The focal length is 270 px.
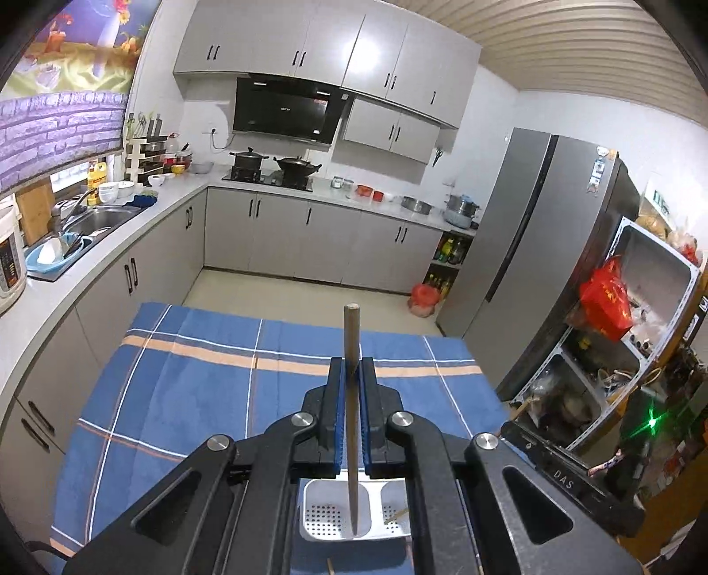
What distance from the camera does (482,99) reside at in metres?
2.042

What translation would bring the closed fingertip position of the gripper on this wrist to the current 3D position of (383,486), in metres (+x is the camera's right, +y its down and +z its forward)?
(0.035, 0.177, 0.115)

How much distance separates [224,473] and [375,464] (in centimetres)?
4.5

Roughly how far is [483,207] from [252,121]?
2.512 meters

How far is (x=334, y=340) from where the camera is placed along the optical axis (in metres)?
0.574

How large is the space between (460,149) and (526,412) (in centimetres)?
244.4

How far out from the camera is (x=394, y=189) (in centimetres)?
246.9

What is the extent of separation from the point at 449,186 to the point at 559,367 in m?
2.014

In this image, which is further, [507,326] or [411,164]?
[411,164]

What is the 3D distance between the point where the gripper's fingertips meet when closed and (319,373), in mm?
375

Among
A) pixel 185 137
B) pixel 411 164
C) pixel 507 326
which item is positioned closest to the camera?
pixel 507 326

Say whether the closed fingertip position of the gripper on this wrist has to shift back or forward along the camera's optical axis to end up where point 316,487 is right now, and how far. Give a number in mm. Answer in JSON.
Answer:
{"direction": "forward", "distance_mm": 102}

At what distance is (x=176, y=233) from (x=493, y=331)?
2.010m

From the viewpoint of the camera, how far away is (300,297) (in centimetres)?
205.4

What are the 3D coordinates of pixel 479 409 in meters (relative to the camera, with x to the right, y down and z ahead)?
(0.265, 0.241, 0.492)

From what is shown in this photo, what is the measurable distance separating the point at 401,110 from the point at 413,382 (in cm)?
214.3

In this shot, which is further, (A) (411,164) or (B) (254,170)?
(A) (411,164)

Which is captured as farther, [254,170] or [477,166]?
[477,166]

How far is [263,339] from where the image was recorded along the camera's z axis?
0.516 meters

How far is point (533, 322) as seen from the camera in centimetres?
129.2

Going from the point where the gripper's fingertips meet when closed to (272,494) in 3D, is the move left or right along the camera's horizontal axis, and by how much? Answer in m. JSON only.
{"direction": "left", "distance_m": 0.019}

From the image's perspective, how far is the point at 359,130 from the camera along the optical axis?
74.27 inches

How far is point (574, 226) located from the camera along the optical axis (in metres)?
1.049

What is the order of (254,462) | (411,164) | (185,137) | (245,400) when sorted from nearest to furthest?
(254,462)
(245,400)
(185,137)
(411,164)

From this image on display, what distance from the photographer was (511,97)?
80.21 inches

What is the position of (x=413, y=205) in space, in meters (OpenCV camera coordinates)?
(0.563, -0.829, 2.384)

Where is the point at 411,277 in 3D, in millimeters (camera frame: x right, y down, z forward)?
(533, -154, 2419)
